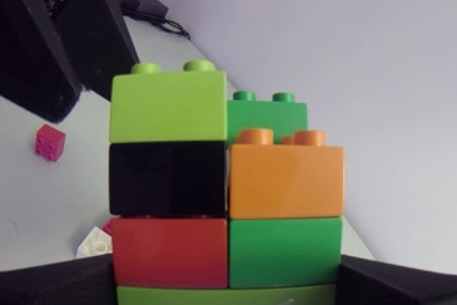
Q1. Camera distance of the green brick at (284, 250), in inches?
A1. Roughly 3.1 in

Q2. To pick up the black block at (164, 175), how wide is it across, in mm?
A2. Roughly 20 mm

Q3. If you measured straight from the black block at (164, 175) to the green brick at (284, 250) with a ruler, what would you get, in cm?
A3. Roughly 4.0 cm

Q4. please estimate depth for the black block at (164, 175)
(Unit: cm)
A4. Roughly 7.8 cm

